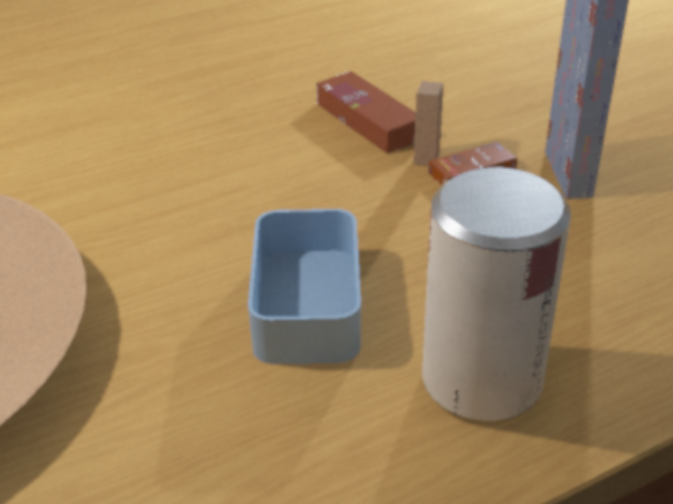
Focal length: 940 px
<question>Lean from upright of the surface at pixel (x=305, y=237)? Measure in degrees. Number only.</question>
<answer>0</answer>
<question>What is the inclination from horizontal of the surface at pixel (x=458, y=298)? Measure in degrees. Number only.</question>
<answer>90</answer>
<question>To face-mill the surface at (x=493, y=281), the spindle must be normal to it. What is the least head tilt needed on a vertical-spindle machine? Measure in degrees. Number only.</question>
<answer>90</answer>
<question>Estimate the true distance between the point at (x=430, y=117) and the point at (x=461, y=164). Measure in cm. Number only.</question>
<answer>4</answer>
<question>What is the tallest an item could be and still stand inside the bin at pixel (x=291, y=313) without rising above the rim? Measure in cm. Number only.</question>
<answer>3</answer>
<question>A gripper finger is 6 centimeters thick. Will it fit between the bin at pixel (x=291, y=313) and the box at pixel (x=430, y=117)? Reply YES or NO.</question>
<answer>YES.</answer>
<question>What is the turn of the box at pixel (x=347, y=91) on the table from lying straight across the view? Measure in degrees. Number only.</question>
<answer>55</answer>
